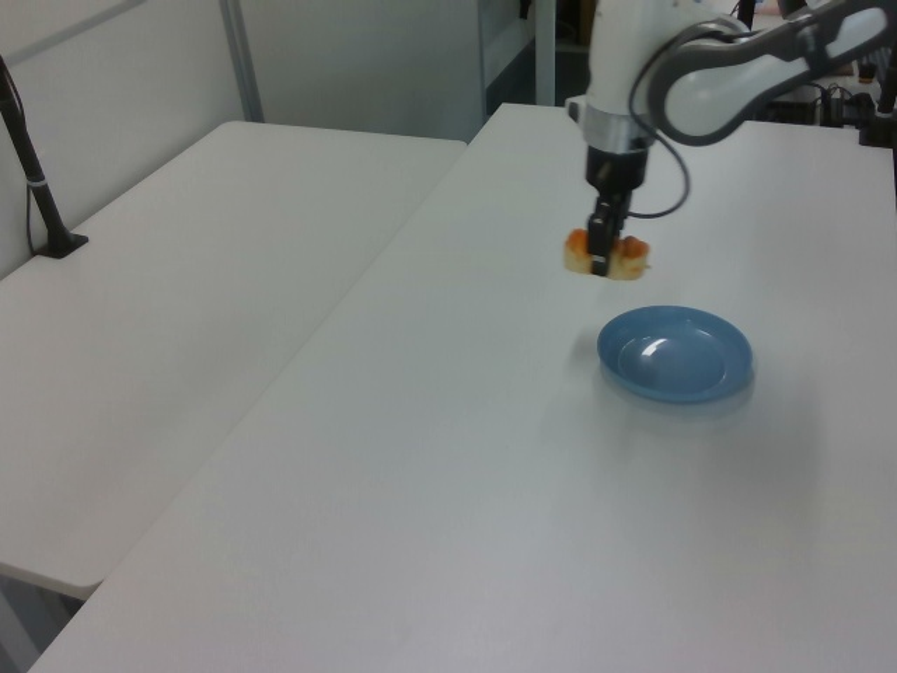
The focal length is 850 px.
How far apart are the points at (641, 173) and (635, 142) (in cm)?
5.3
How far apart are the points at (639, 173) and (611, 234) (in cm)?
8.7
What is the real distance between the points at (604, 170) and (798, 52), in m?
0.267
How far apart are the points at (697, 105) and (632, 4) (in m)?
0.140
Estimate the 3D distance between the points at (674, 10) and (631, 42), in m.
0.055
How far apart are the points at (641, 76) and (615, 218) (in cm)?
18.9
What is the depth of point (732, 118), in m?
0.851
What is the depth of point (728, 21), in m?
0.916
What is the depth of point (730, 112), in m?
0.846
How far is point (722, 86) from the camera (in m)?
0.833
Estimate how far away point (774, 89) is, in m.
0.830
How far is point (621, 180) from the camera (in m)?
1.023
